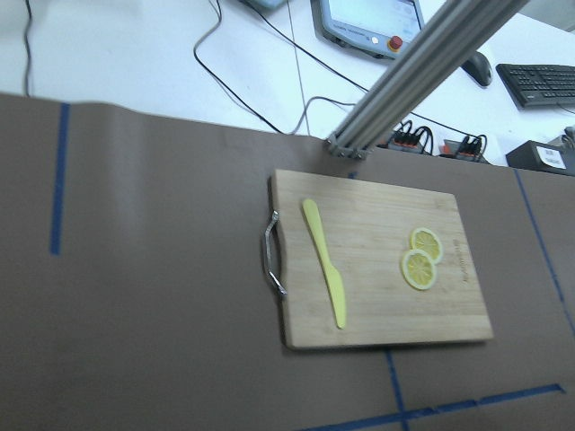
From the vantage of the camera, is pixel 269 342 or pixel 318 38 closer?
pixel 269 342

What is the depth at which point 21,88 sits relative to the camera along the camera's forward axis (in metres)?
0.604

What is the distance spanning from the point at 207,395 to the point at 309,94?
595 millimetres

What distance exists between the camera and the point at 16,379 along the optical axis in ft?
1.283

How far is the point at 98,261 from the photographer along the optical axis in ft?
1.511

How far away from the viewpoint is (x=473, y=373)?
59.6 cm

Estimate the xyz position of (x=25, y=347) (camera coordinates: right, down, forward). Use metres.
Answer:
(-0.254, 0.125, 0.404)

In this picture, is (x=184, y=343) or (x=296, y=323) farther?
(x=296, y=323)

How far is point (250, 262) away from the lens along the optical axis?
0.530 m

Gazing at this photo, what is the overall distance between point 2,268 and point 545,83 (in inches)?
52.37

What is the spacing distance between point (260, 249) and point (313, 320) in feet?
0.366

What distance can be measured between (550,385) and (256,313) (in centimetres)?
48.6

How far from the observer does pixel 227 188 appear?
560 millimetres

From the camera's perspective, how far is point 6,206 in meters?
0.446

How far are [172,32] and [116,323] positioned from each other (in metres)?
0.549

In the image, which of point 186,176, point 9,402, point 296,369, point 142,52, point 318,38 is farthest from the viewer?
point 318,38

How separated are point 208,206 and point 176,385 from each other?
21.7 centimetres

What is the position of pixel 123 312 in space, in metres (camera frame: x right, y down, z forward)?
(-0.177, 0.102, 0.450)

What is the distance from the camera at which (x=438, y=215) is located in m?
0.677

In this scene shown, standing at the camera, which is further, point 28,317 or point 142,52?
point 142,52

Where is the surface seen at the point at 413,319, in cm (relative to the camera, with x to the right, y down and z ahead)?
(17.3, 14.0, 57.6)

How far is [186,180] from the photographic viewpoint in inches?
21.28

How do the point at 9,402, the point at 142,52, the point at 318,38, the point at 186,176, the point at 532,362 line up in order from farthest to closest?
1. the point at 318,38
2. the point at 142,52
3. the point at 532,362
4. the point at 186,176
5. the point at 9,402
